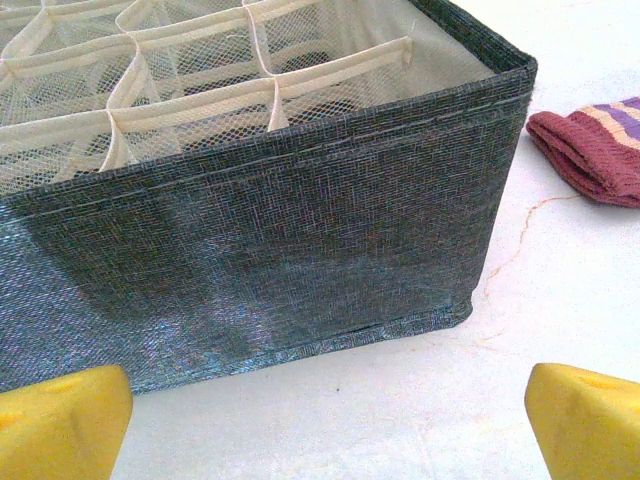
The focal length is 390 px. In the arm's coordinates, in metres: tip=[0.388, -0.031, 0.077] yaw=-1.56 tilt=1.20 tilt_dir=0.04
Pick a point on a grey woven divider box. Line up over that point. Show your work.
Grey woven divider box: at (281, 251)
Where the gripper would land: (343, 455)
Gap right in the picture ≈ -0.013 m
Gap up in the picture ≈ 0.039 m
Picture right, in the arm's axes = (cos(yaw), sin(yaw)) = (cos(-1.56), sin(-1.56)) = (0.011, -1.000)
Picture up, in the arm's axes = (-sin(yaw), cos(yaw)) = (1.000, 0.011)
Move = gap right × picture right + gap up × picture up = -0.013 × (0.011, -1.000) + 0.039 × (1.000, 0.011) = (0.039, 0.013) m
New position = tip + move = (0.388, -0.031) + (0.039, 0.013) = (0.427, -0.018) m
Length of the move = √(0.039² + 0.013²) = 0.041 m
Lined up already (within 0.02 m)? 0.041 ≥ 0.02, so no
